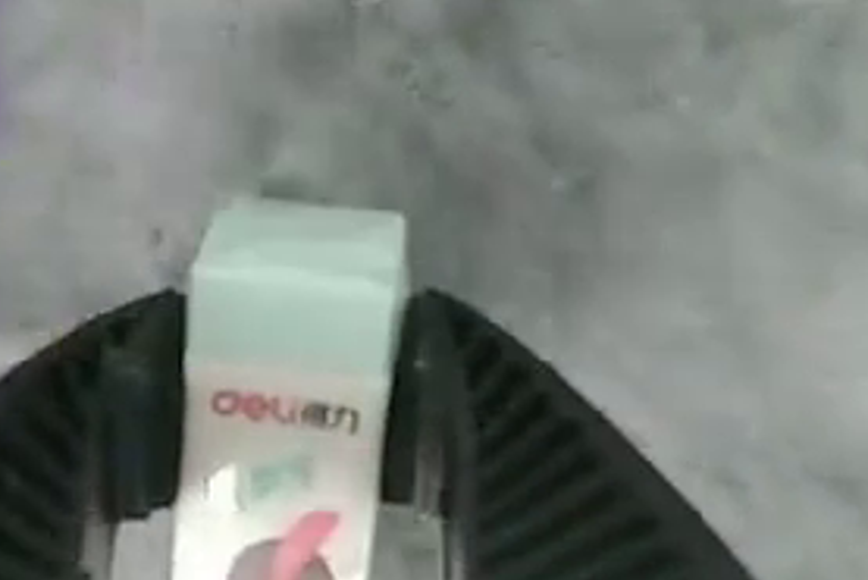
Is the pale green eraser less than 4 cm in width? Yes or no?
Yes.
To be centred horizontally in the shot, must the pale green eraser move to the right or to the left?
right
